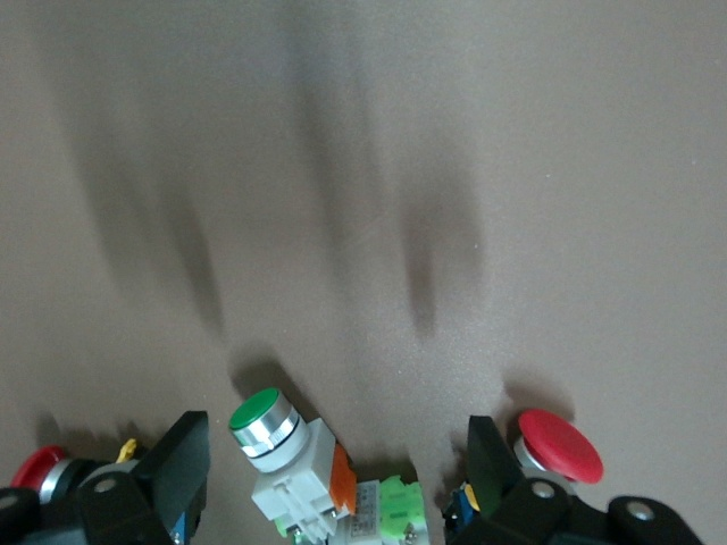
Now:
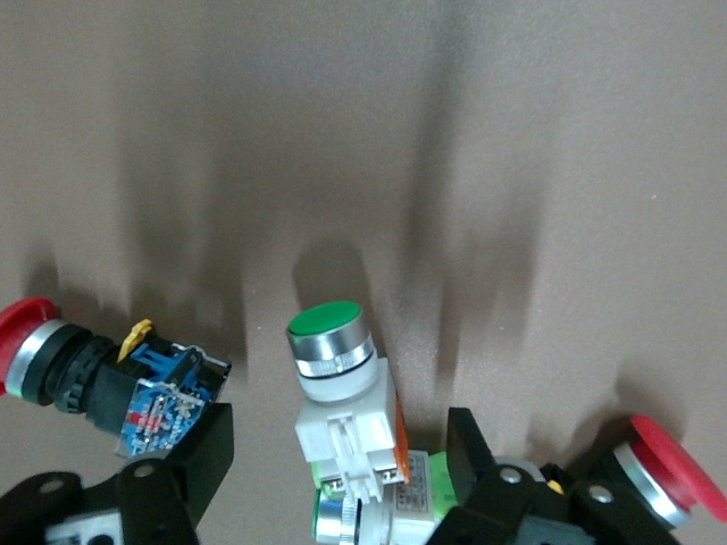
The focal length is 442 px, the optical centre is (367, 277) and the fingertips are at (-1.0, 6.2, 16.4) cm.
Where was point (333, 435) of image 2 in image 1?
[281, 496]
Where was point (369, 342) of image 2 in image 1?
[293, 413]
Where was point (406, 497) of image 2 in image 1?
[359, 525]
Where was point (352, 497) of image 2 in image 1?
[313, 537]
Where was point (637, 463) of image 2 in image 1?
[527, 453]
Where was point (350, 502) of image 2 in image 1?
[314, 540]
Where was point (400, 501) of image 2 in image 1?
[354, 529]
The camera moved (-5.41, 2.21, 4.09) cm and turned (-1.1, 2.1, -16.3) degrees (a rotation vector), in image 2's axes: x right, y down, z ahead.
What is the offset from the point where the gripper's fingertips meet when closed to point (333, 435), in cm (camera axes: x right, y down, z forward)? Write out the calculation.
Same point in image 1: (281, 496)
Lens distortion: small
Without the rotation = (281, 496) rotated by (1.1, -2.1, 16.3) degrees = (208, 453)
Parallax in x = 208 - 333 = -125 px
Pixels from centre = 208 - 367 = -159 px
Depth = (focal length × move right - pixels from centre × move ahead) / parallax = (442 × (-5.41) - (-159) × 4.09) / (-125) = (-2391.22 - (-650.31)) / (-125) = -1740.91 / (-125) = 13.9 cm
Right of the camera = (x - centre x) × depth / focal length = (333 - 367) × 13.9 / 442 = -1.1 cm
Down from the camera = (y - centre y) × depth / focal length = (435 - 277) × 13.9 / 442 = 5.0 cm
Offset = (right, down, depth) - fingertips = (-1.1, 5.0, 13.9) - (-1.0, 6.2, 16.4) = (-0.1, -1.2, -2.5) cm
Between the fingers? maybe
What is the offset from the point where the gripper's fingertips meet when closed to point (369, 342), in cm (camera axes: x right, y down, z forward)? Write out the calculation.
Same point in image 1: (293, 413)
Lens distortion: small
Without the rotation = (293, 413) rotated by (1.1, -2.1, 16.3) degrees = (243, 376)
Parallax in x = 243 - 369 = -126 px
Pixels from centre = 243 - 367 = -124 px
Depth = (focal length × move right - pixels from centre × move ahead) / parallax = (442 × (-5.41) - (-124) × 4.09) / (-126) = (-2391.22 - (-507.16)) / (-126) = -1884.06 / (-126) = 15.0 cm
Right of the camera = (x - centre x) × depth / focal length = (369 - 367) × 15.0 / 442 = 0.1 cm
Down from the camera = (y - centre y) × depth / focal length = (342 - 277) × 15.0 / 442 = 2.2 cm
Offset = (right, down, depth) - fingertips = (0.1, 2.2, 15.0) - (-1.0, 6.2, 16.4) = (1.1, -4.0, -1.4) cm
Between the fingers? no
